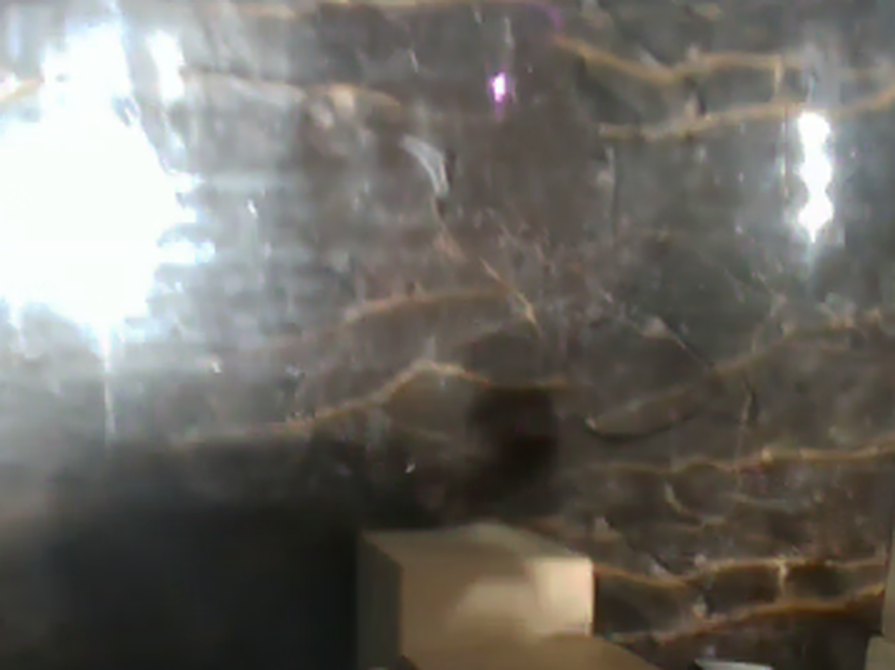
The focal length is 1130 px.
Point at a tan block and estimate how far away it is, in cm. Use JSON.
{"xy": [471, 586], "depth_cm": 27.4}
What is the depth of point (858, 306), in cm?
34.7
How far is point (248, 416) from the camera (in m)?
0.31
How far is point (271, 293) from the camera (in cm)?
30.9
